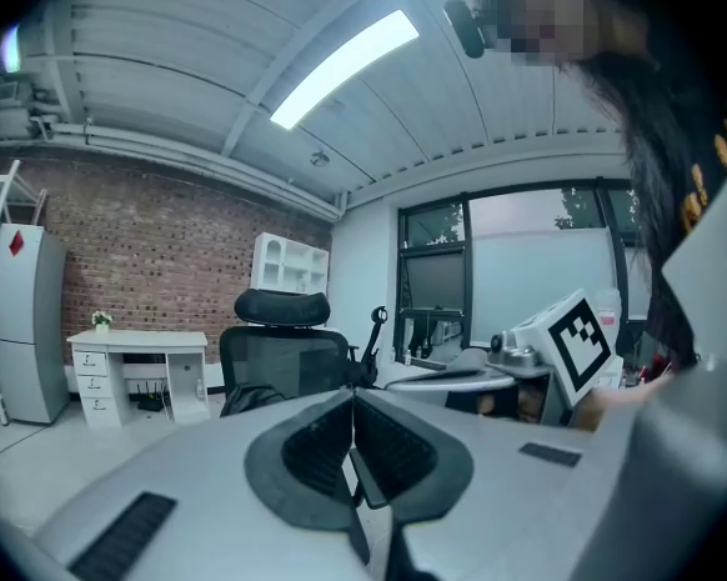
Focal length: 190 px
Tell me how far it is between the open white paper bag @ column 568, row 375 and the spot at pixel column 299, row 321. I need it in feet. not visible
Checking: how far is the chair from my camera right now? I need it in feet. 2.3
